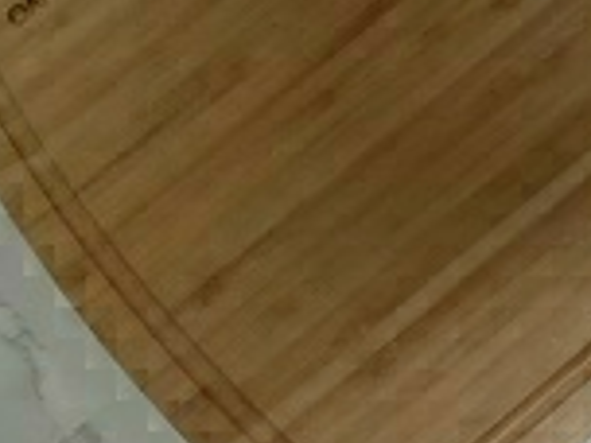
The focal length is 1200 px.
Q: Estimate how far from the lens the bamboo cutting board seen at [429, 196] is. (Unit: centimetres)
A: 42.5 centimeters.
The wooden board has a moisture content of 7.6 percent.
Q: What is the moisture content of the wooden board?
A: The wooden board's moisture content is 7.6 percent.
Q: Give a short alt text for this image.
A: Close-up of a grooved wooden board
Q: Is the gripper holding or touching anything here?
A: No gripper is visible in the photo, so nothing can be seen being held or touched.
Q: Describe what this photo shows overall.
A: A brown wooden board with darker streaks in its grain fills most of the view, with a groove running along its edge. A pale surface with faint grey veining shows at the lower left, and part of a dark marking is visible at the upper left. The image is somewhat blurry.
